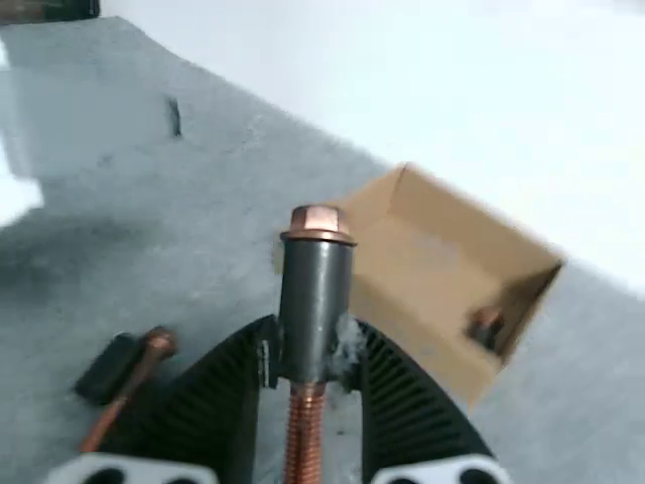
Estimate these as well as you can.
In the depth comparison of the point at [300, 218] and the point at [61, 326], the closer one is the point at [300, 218].
The point at [78, 369] appears at a camera distance of 24.1 cm.
From the lens, the point at [51, 332] is about 25.5 cm away.
From the look of it, the point at [81, 361] is 24.5 cm from the camera.
Straight-line distance, the point at [300, 218] to the point at [565, 380]: 28.0 cm.
The straight-line distance between the point at [51, 332] and the point at [81, 361] is 2.7 cm.
The distance from the camera to the point at [565, 380] is 31.9 cm.
From the lens, the point at [463, 447] is about 8.2 cm away.
